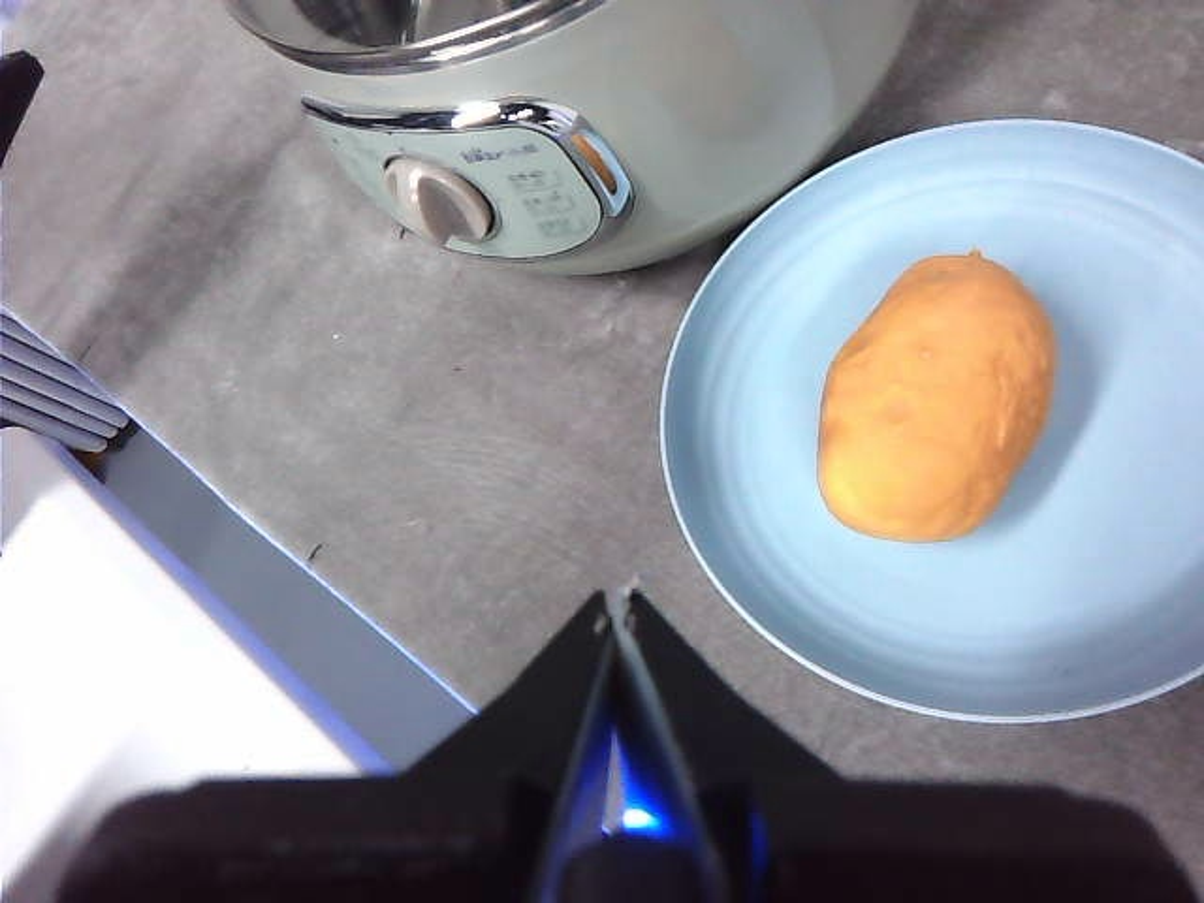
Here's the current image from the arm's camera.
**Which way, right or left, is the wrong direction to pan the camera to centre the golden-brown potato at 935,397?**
left

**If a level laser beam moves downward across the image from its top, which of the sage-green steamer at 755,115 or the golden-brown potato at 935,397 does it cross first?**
the sage-green steamer

